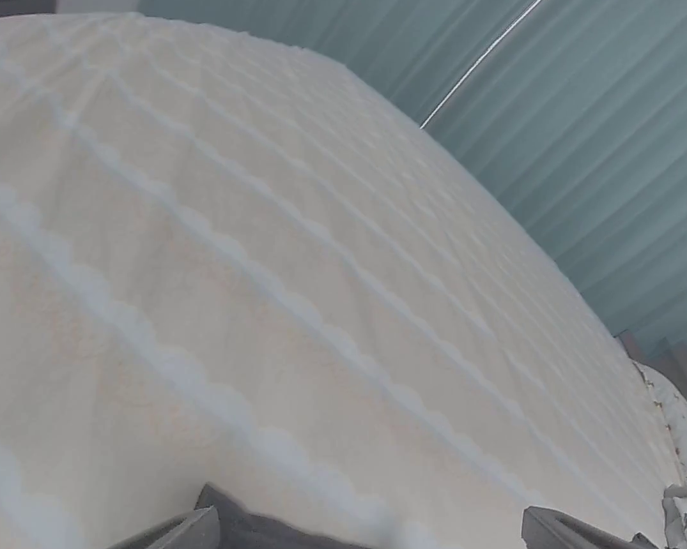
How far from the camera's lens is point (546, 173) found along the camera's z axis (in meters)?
1.135

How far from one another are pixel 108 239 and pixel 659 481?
968 millimetres

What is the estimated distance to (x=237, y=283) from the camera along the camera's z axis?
182 millimetres

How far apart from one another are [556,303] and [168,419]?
74.0 cm

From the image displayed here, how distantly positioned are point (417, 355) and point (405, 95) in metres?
1.274

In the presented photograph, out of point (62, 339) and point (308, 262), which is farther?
point (308, 262)

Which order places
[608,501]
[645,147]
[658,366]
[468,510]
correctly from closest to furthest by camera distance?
[468,510], [608,501], [645,147], [658,366]

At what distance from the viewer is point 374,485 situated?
5.50 inches

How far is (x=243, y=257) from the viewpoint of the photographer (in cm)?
19.9

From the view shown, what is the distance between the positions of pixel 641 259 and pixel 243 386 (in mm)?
1576

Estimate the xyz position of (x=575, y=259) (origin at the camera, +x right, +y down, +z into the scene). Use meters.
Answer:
(0.956, -0.104, 1.210)

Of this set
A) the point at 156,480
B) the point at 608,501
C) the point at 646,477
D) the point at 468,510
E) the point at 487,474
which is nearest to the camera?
the point at 156,480

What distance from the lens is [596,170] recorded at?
103.9 cm

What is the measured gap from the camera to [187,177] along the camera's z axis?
0.725 ft

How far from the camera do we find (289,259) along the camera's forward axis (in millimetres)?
221

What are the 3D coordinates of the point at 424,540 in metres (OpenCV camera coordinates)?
(0.040, 0.133, 0.129)

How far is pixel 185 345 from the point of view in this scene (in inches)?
5.52

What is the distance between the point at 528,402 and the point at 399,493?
210mm

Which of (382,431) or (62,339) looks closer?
(62,339)

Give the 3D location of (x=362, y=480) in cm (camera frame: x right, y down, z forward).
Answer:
(0.8, 9.8, 13.9)

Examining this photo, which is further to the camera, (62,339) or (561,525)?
(62,339)

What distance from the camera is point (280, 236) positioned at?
232mm

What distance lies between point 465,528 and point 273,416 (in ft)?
0.429
